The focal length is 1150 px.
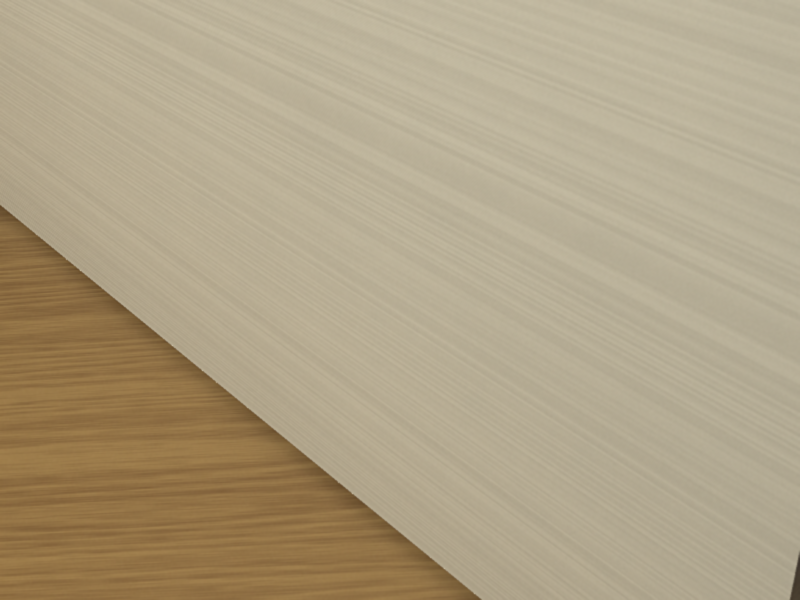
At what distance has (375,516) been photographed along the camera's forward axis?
0.246 m

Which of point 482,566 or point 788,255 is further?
point 482,566

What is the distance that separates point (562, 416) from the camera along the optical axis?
0.176m

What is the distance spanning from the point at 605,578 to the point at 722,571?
0.091ft

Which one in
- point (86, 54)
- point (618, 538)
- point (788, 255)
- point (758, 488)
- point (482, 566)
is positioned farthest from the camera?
point (86, 54)

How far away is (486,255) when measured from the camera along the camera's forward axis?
0.174m

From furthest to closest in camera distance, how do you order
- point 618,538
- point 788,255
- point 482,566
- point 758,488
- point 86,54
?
point 86,54 → point 482,566 → point 618,538 → point 758,488 → point 788,255

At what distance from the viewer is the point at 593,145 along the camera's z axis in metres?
0.146

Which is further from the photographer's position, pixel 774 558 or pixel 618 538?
pixel 618 538

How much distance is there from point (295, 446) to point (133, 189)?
71 millimetres

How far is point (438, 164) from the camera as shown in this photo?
0.173 meters

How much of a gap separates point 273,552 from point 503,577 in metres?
0.053

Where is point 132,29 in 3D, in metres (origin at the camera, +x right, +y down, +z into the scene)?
(-0.054, -0.055, 0.234)

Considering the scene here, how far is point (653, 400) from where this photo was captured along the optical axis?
0.519 ft

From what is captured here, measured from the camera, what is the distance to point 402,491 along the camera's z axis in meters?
0.230

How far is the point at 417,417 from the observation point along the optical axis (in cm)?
21.2

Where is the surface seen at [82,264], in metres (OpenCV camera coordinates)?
(-0.089, -0.010, 0.324)

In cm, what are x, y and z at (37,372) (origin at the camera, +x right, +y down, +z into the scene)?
(-9.3, 1.9, 29.4)

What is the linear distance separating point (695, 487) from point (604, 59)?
0.061 meters

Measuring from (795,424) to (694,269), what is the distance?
22 millimetres

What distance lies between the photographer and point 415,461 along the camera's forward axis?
0.721 ft

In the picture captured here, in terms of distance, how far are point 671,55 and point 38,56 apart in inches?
7.68
